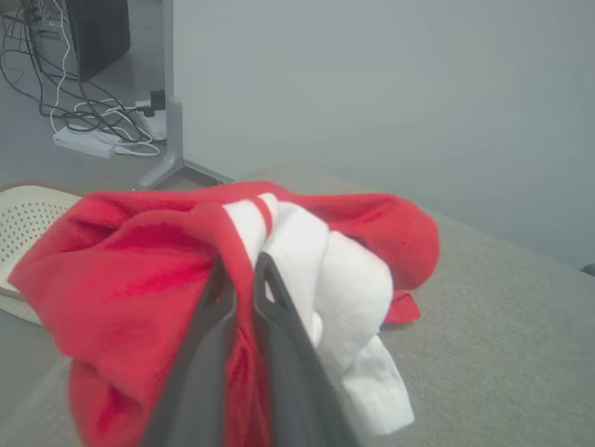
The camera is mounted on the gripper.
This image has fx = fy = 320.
Prompt: What is the distance between the camera and the computer tower @ 94,27?
A. 0.87m B. 1.26m
Response: B.

Prompt: Figure out the depth difference between the surface at 51,74 and the closer surface at 10,114
A. 0.21m B. 0.09m
Response: A.

Prompt: Find the depth of the surface at 557,65.
A. 0.33m B. 0.51m C. 0.78m D. 0.21m
Response: B.

Prompt: Compute the depth of the surface at 589,418 in camera coordinates.
A. 0.02m B. 0.23m C. 0.11m D. 0.05m
Response: B.

